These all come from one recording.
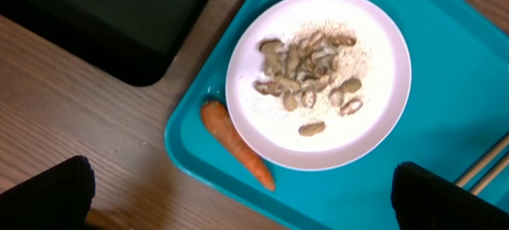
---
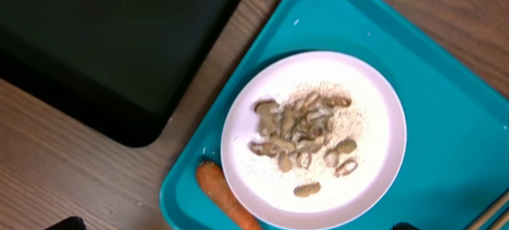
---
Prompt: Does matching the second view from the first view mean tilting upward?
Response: Yes.

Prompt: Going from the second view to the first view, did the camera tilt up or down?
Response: Down.

